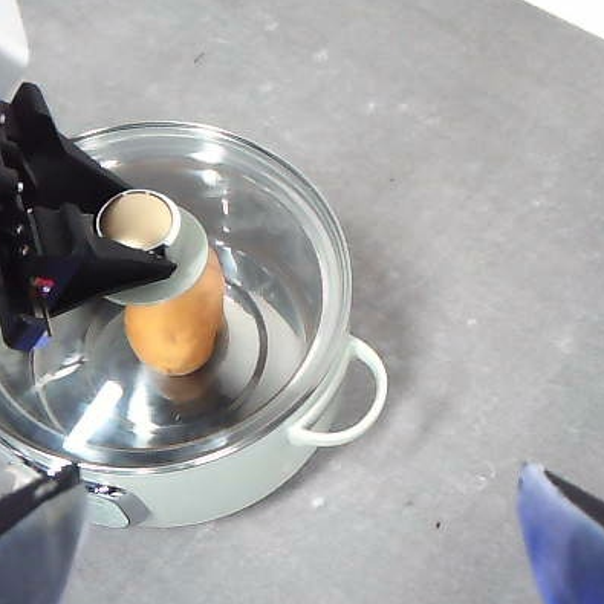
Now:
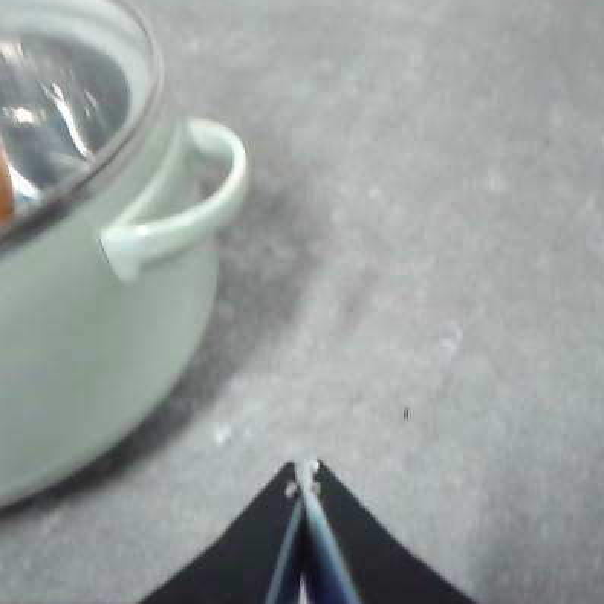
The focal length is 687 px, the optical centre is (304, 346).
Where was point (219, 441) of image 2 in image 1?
[314, 506]
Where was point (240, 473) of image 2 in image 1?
[323, 534]
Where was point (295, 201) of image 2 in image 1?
[411, 313]
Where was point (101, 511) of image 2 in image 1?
[234, 533]
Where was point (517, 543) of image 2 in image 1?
out of view
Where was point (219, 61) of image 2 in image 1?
[385, 137]
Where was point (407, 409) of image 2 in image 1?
[439, 521]
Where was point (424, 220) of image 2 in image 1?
[500, 364]
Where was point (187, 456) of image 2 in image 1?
[292, 510]
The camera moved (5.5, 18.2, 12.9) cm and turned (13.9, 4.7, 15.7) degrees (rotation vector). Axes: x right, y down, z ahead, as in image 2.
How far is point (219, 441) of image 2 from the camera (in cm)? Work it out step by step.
Match in image 1: (314, 506)
Lens distortion: small
With the camera's turn undone = (314, 506) rotated by (-13.9, -4.7, -15.7) degrees = (327, 692)
Parallax in y = 692 - 441 = 251 px
Pixels from centre = 692 - 346 = 346 px
Depth = (focal length × move down - pixels from centre × move ahead) / parallax = (687 × 18.2 - 346 × 12.9) / 251 = (12503.4 - 4463.4) / 251 = 8040 / 251 = 32.0 cm
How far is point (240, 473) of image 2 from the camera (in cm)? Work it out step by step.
Match in image 1: (323, 534)
Lens distortion: small
With the camera's turn undone = (323, 534) rotated by (-13.9, -4.7, -15.7) degrees = (346, 721)
Parallax in y = 721 - 473 = 248 px
Pixels from centre = 721 - 346 = 375 px
Depth = (focal length × move down - pixels from centre × move ahead) / parallax = (687 × 18.2 - 375 × 12.9) / 248 = (12503.4 - 4837.5) / 248 = 7665.9 / 248 = 30.9 cm
